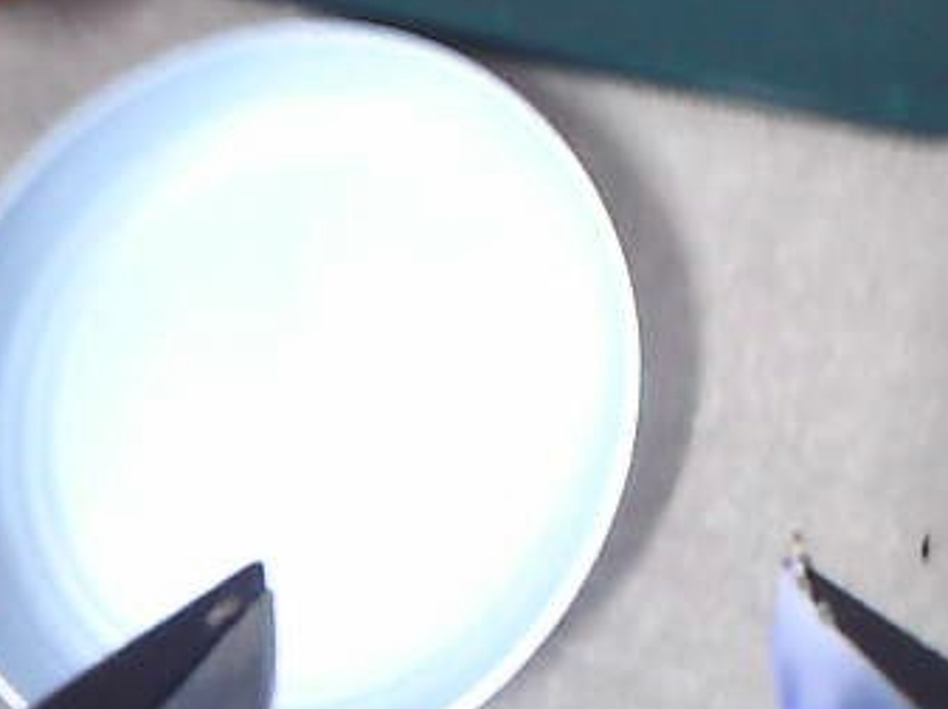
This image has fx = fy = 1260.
How far left/right must the TCP travel to sit in line with the blue plate located at 282,386? I need it in inches. Number only. Count right as positive. Write "missing" for anything that's not in the picture. -> -2.7
